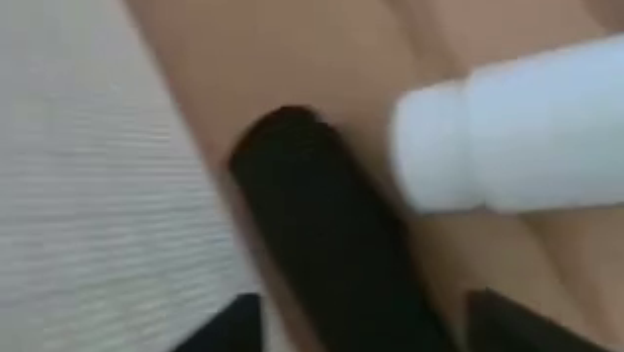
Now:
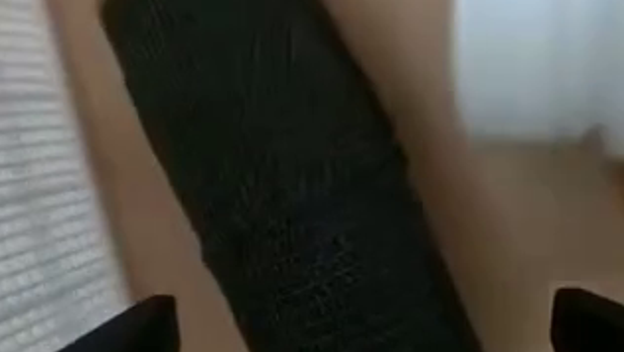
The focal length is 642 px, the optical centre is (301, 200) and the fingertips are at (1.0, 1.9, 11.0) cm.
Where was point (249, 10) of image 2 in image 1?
[299, 157]
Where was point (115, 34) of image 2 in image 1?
[239, 179]
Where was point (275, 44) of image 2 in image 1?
[313, 174]
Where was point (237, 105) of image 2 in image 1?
[299, 211]
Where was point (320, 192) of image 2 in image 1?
[352, 254]
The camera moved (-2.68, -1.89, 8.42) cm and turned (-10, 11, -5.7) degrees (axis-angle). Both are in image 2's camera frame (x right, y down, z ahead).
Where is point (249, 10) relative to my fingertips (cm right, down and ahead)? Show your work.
Match in image 1: (299, 157)
Lens distortion: small
Corrected for the turn = (299, 157) rotated by (10, -11, 5.7) degrees = (183, 34)
Parallax in x = 183 - 249 = -66 px
Pixels from centre = 183 - 301 = -118 px
Depth = (focal length * move right - pixels from centre * move ahead) / parallax = (642 * (-2.68) - (-118) * 8.42) / (-66) = (-1720.56 - (-993.56)) / (-66) = -727 / (-66) = 11.0 cm
Right of the camera = (x - centre x) * depth / focal length = (249 - 301) * 11.0 / 642 = -0.9 cm
Down from the camera = (y - centre y) * depth / focal length = (10 - 200) * 11.0 / 642 = -3.3 cm
From the fingertips = (right, down, depth) - fingertips = (-0.9, -3.3, 11.0) - (1.0, 1.9, 11.0) = (-1.9, -5.2, 0.0) cm
Would closing now pinch that exact spot? no
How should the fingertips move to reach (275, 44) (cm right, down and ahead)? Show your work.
Match in image 1: (313, 174)
Lens distortion: small
Corrected for the turn = (313, 174) rotated by (10, -11, 5.7) degrees = (196, 53)
Parallax in x = 196 - 275 = -79 px
Pixels from centre = 196 - 301 = -105 px
Depth = (focal length * move right - pixels from centre * move ahead) / parallax = (642 * (-2.68) - (-105) * 8.42) / (-79) = (-1720.56 - (-884.1)) / (-79) = -836.46 / (-79) = 10.6 cm
Right of the camera = (x - centre x) * depth / focal length = (275 - 301) * 10.6 / 642 = -0.4 cm
Down from the camera = (y - centre y) * depth / focal length = (44 - 200) * 10.6 / 642 = -2.6 cm
From the fingertips = (right, down, depth) - fingertips = (-0.4, -2.6, 10.6) - (1.0, 1.9, 11.0) = (-1.4, -4.5, -0.4) cm
Would closing now pinch that exact spot? no
